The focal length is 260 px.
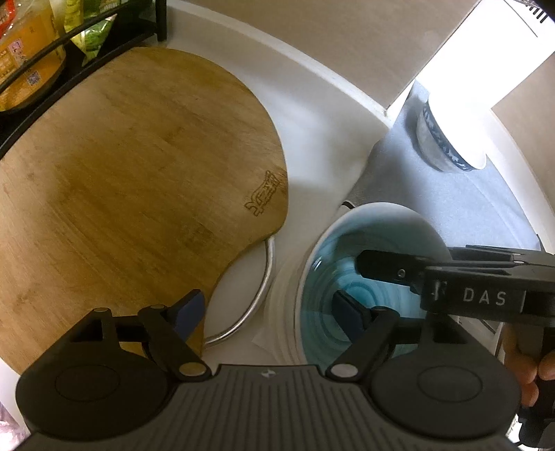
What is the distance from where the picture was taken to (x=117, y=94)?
0.626ft

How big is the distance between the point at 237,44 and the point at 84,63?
174mm

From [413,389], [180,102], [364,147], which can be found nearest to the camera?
[413,389]

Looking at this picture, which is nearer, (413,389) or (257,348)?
(413,389)

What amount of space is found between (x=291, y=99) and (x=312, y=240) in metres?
0.154

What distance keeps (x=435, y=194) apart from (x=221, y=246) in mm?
265

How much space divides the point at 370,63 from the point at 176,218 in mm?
214

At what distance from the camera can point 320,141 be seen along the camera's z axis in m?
0.249

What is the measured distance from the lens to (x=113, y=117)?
0.184 meters

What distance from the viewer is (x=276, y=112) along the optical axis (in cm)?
24.6

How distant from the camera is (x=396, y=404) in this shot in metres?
0.043

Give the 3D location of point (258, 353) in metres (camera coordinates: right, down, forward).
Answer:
(-0.010, 0.090, 0.172)

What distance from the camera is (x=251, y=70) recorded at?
0.805 ft

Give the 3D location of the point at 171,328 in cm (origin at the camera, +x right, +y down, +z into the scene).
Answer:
(-3.6, 3.5, 8.2)

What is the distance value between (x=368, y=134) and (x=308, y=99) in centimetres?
7.3

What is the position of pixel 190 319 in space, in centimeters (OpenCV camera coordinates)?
(-4.0, 4.4, 11.7)

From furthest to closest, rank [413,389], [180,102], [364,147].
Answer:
[364,147], [180,102], [413,389]

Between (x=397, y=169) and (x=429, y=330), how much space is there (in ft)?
0.767

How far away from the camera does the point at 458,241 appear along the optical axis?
0.266 m

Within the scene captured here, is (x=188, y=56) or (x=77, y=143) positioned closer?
(x=77, y=143)

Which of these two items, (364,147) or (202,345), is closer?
(202,345)

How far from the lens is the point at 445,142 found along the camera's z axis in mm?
240

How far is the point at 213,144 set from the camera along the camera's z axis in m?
0.204
